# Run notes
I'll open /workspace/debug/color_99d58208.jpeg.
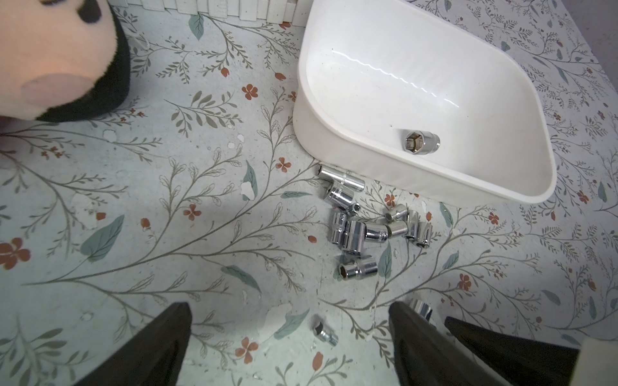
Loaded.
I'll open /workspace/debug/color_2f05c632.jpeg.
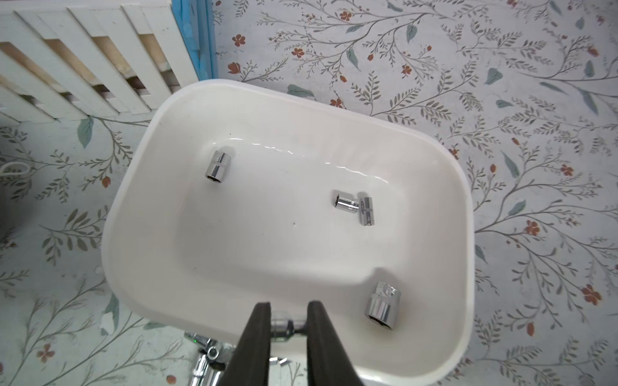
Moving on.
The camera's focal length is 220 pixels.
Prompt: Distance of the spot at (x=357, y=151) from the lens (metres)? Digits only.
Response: 0.208

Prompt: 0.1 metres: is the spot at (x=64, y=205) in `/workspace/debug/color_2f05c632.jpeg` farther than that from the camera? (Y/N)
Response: Y

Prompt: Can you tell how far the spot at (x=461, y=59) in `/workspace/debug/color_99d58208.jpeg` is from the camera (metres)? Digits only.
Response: 0.238

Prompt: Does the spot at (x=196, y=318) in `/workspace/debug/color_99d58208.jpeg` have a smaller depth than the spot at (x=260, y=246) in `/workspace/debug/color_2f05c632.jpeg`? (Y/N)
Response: Y

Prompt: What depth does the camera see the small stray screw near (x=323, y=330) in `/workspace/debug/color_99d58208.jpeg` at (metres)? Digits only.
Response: 0.165

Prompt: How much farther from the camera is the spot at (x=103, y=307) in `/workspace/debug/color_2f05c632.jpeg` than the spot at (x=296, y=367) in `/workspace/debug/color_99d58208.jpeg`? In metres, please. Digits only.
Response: 0.023

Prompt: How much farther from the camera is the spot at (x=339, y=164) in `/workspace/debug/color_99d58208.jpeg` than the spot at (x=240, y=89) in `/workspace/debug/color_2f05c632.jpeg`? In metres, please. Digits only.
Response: 0.030

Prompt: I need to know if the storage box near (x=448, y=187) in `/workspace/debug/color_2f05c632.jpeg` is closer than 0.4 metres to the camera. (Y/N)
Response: Y

